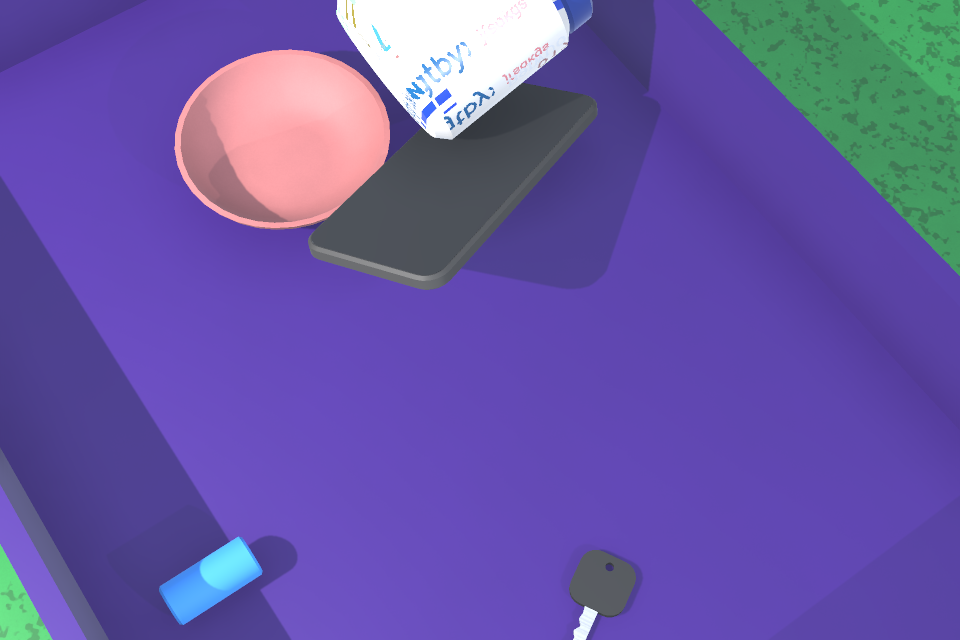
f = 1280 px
[INFO] viewer distance to the phone at <451, 189>: 0.611 m
[INFO] point <69, 325> depth value: 0.627 m
[INFO] sensor-to-bowl at <281, 138> distance: 0.673 m
[INFO] the key at <600, 588> camera distance: 0.570 m
[INFO] est. distance the key at <600, 588> to the bowl at <281, 138>: 0.287 m
[INFO] point <321, 21> z-depth: 0.714 m
